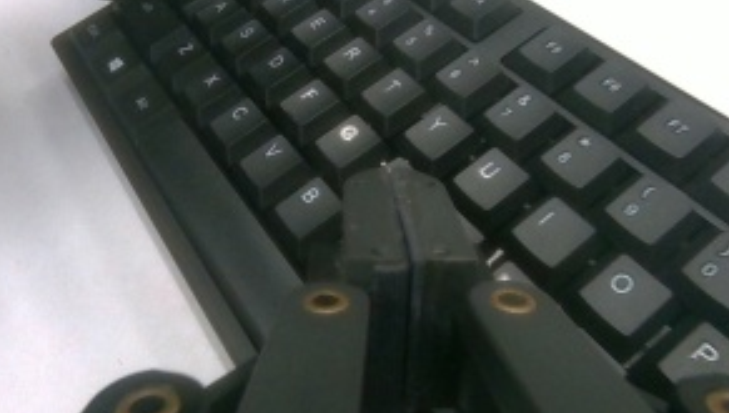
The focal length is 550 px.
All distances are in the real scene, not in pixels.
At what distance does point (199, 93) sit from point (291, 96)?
3.0cm

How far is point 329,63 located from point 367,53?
1.2 centimetres

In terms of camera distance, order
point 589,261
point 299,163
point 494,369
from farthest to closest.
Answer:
point 299,163 > point 589,261 > point 494,369

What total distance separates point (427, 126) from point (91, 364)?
110 millimetres

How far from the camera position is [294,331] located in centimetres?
6.3

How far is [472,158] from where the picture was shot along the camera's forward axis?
0.139 m

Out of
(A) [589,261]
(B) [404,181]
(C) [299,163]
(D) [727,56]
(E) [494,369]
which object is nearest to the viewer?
(E) [494,369]

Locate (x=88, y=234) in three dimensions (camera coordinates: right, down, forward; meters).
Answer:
(-0.086, 0.009, 0.166)

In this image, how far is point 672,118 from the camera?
13.2cm

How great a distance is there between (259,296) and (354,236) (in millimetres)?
55

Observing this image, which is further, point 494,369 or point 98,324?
point 98,324

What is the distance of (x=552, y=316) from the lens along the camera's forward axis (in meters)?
0.067

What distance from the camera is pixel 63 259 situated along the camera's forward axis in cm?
16.3

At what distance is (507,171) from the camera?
0.132 metres

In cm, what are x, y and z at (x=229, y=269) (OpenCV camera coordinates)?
(-3.3, 1.5, 13.4)

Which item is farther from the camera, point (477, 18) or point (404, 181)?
point (477, 18)

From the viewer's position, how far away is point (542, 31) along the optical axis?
15.6 cm

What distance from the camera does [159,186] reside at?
0.151 meters

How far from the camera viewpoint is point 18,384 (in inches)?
5.70

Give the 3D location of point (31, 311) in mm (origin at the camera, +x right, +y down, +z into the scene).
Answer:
(-97, 31, 155)

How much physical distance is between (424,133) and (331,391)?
0.096 meters

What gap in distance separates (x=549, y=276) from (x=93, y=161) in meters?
0.149

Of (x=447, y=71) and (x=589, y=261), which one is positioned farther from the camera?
(x=447, y=71)
